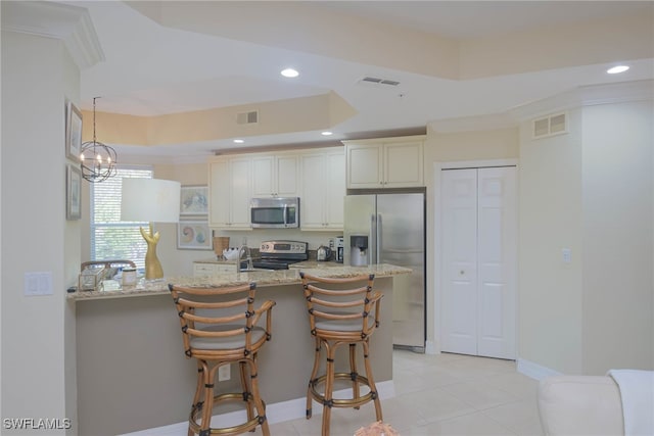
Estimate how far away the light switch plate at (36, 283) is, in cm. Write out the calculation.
Edges: (23, 283), (52, 283)
Physical span ≈ 14.0 cm
Span in the image = 52 - 23 = 29 px
Focal length ≈ 380 px
Depth = focal length × physical span / span in the image = 380 × 14.0 / 29 = 183.4 cm
